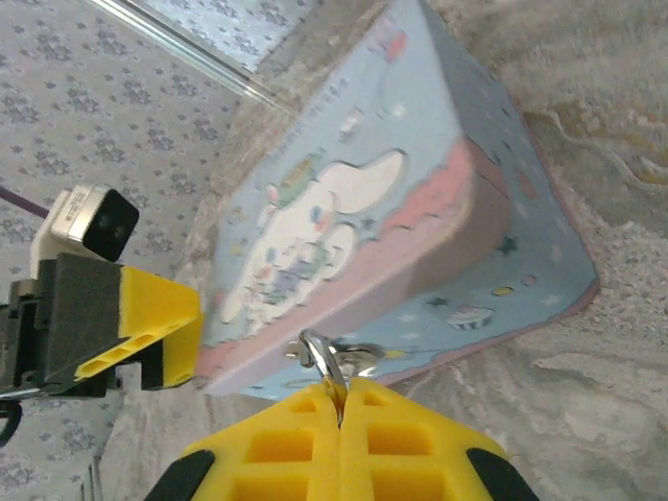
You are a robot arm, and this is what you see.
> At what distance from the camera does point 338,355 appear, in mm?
Around 157 mm.
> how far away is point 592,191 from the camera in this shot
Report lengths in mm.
Around 153 mm.
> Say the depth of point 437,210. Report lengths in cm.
Around 10.7 cm.
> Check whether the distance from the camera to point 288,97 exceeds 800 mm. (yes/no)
No.
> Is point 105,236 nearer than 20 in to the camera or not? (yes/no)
Yes.
